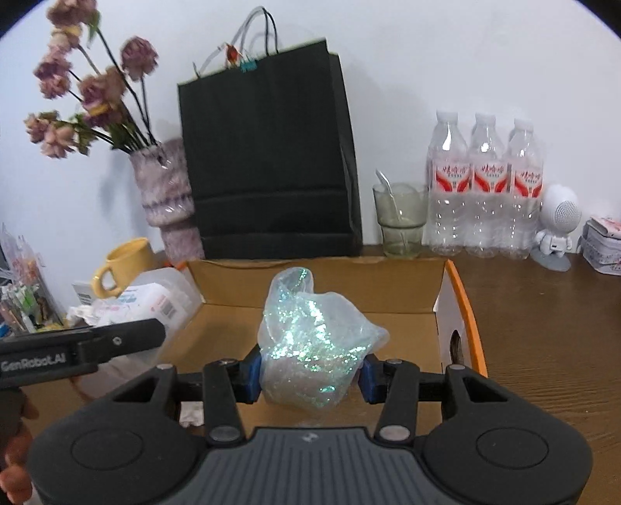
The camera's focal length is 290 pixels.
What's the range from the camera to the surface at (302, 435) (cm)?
5.6 centimetres
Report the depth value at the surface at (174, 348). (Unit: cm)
31.9 centimetres
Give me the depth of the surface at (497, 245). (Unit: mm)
406 millimetres
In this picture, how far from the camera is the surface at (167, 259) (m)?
0.545 metres
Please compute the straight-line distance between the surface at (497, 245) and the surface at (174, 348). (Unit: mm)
505 millimetres
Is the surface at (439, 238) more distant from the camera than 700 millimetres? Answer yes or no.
no
